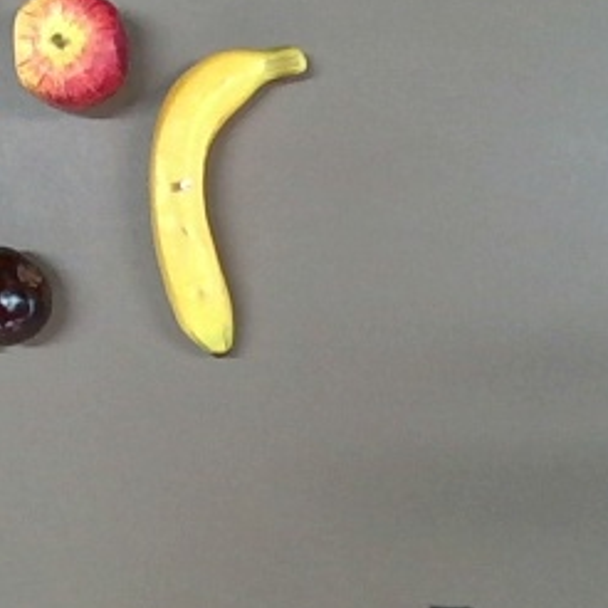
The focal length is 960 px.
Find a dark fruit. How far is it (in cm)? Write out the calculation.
Position in the image: (1, 297)
Edges: (0, 248), (0, 344)
Apparent size = 344 - 248 = 96 px
True size ~ 5.8 cm
Depth = focal length * true size / apparent size = 960 * 5.8 / 96 = 58.0 cm
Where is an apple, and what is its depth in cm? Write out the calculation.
Position in the image: (72, 48)
Edges: (16, 48), (127, 48)
Apparent size = 127 - 16 = 111 px
True size ~ 6.3 cm
Depth = focal length * true size / apparent size = 960 * 6.3 / 111 = 54.5 cm
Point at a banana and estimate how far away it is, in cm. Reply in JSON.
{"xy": [221, 85], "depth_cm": 57.0}
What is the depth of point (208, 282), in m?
0.576
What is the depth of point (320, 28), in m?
0.597
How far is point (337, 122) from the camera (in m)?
0.600
